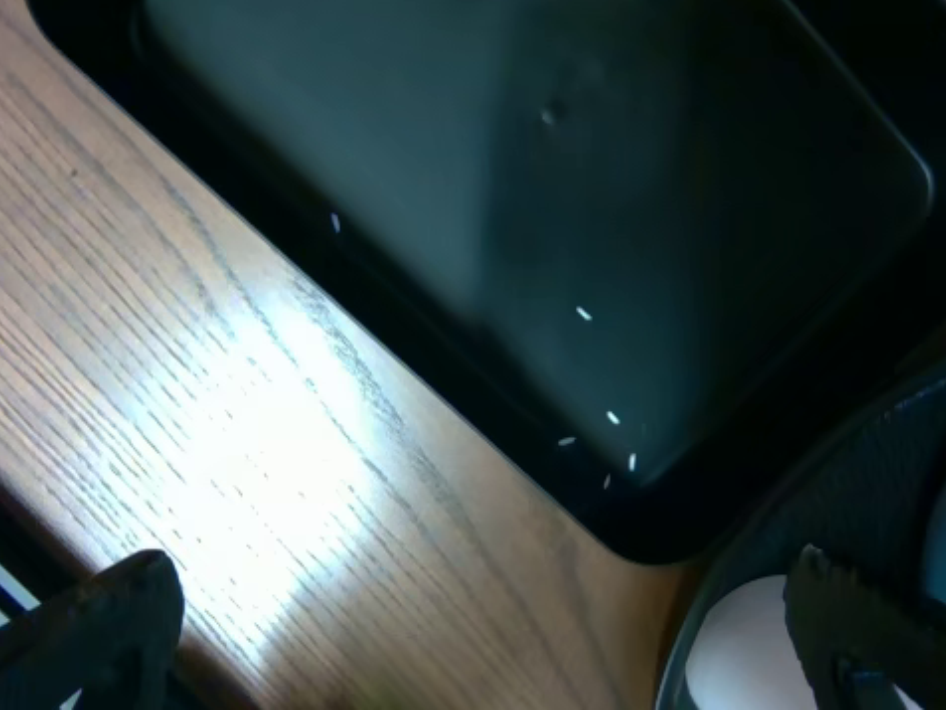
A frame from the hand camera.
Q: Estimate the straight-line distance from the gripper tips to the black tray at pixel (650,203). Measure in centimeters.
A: 17.2cm.
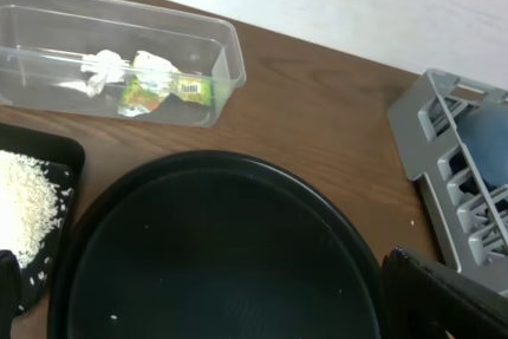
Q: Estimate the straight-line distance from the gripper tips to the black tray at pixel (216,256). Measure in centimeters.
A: 34.1cm.
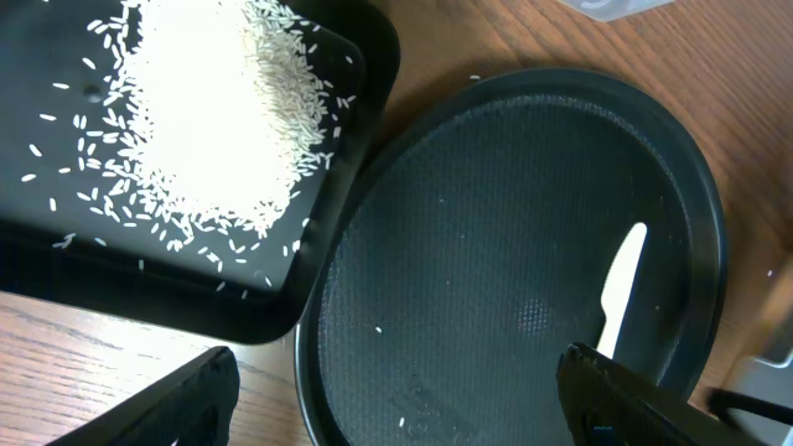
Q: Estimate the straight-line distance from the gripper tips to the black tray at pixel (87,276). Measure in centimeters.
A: 19.9cm.
